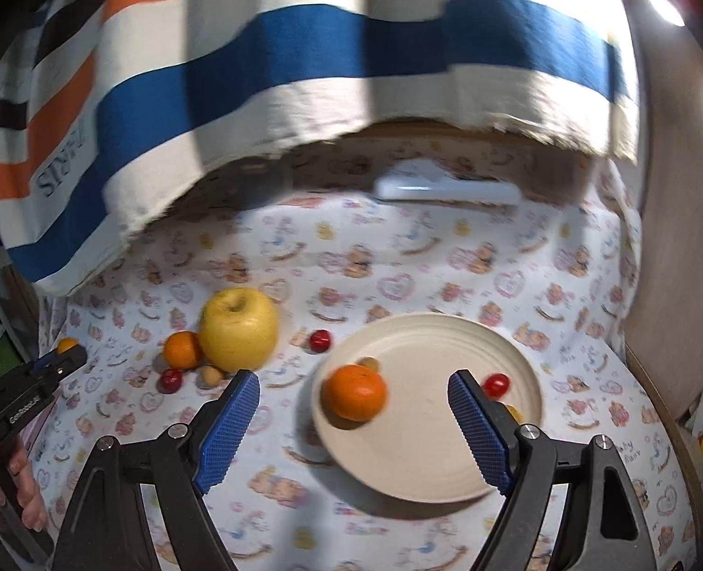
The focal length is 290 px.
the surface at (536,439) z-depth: 5.9 cm
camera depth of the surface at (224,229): 27.0 cm
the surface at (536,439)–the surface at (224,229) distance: 29.8 cm
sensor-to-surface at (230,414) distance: 8.1 cm
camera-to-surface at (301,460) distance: 19.1 cm
